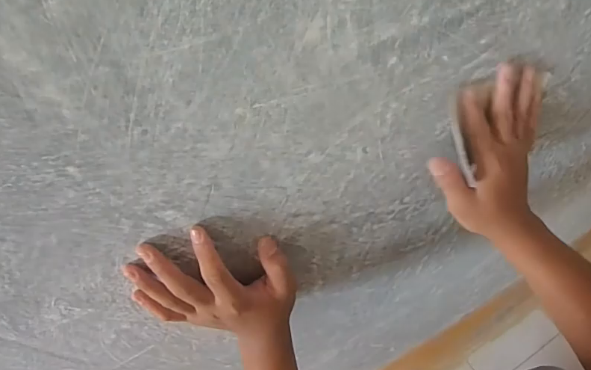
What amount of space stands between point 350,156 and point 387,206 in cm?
10.5

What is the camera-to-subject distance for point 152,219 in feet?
1.071

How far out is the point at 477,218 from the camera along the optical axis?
1.347 feet

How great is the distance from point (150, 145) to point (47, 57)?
0.088 meters

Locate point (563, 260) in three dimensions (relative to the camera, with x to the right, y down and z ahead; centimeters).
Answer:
(25.6, 8.3, 39.2)

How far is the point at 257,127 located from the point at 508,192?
253 mm

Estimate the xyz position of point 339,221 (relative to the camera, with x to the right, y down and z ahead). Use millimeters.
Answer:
(40, 34, 428)

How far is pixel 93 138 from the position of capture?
25.7 cm

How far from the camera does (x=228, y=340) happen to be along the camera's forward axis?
1.729ft

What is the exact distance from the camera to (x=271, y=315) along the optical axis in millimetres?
413

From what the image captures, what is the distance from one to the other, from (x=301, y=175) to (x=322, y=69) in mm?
97

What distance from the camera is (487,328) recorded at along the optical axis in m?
1.260

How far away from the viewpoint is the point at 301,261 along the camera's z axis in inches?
17.67

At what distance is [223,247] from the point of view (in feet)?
1.268

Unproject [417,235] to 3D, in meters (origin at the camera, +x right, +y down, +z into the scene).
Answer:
(0.143, 0.063, 0.532)

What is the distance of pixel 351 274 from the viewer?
0.528m
